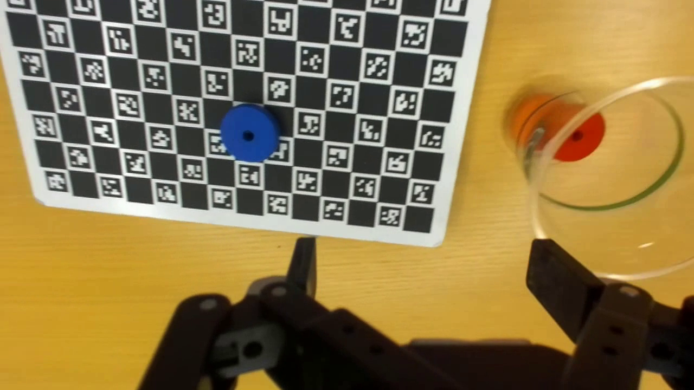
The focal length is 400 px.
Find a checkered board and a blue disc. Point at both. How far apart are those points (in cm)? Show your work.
Checkered board: at (131, 71), depth ≈ 25.4 cm
Blue disc: at (249, 122), depth ≈ 25.2 cm
Offset in the image plane ≈ 8.3 cm
Depth offset = 25.4 − 25.2 = 0.2 cm
Total distance = √(offset in the image plane² + depth offset²) = √(8.3² + 0.2²) = 8.3 cm
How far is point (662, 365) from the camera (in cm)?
11.3
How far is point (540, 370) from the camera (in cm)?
8.7
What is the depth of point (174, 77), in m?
0.254
